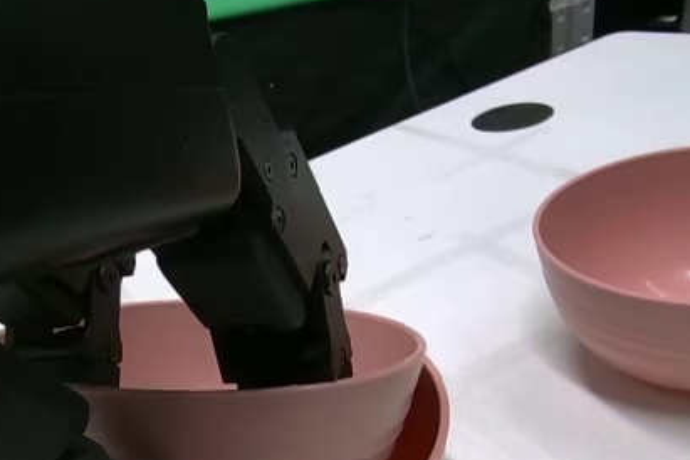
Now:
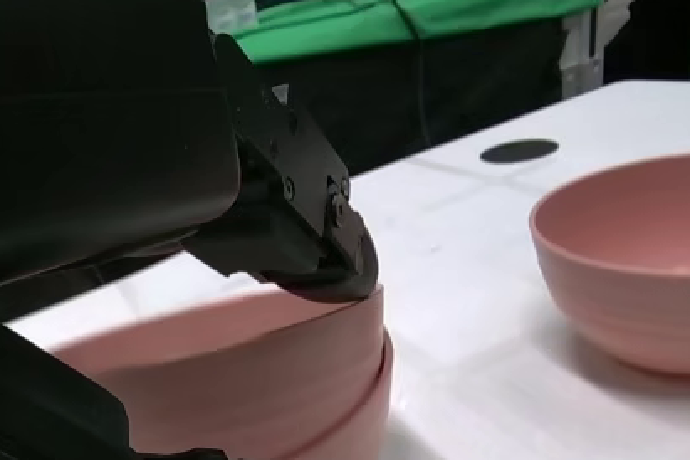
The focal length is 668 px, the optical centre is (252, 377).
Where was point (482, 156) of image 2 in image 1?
[474, 123]
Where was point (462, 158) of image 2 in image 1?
[453, 125]
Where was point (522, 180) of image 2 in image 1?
[517, 152]
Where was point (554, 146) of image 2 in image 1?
[549, 112]
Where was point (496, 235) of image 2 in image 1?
[492, 219]
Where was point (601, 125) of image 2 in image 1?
[597, 86]
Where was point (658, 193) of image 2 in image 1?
[666, 189]
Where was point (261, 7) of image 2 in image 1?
out of view
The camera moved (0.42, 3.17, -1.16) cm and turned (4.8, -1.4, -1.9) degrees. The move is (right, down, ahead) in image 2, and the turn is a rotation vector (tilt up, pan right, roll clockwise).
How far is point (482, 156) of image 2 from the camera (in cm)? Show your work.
Match in image 1: (474, 123)
Lens distortion: small
With the camera's turn undone = (474, 123) rotated by (-4.8, 1.4, 1.9) degrees = (493, 191)
Parallax in y = 191 - 156 = 35 px
Pixels from centre = 191 - 377 = -186 px
Depth = (focal length * move down - pixels from centre * move ahead) / parallax = (668 * 3.17 - (-186) * (-1.16)) / 35 = (2117.56 - 215.76) / 35 = 1901.8 / 35 = 54.3 cm
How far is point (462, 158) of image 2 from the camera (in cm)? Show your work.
Match in image 1: (453, 125)
Lens distortion: small
With the camera's turn undone = (453, 125) rotated by (-4.8, 1.4, 1.9) degrees = (472, 192)
Parallax in y = 192 - 158 = 34 px
Pixels from centre = 192 - 377 = -185 px
Depth = (focal length * move down - pixels from centre * move ahead) / parallax = (668 * 3.17 - (-185) * (-1.16)) / 34 = (2117.56 - 214.6) / 34 = 1902.96 / 34 = 56.0 cm
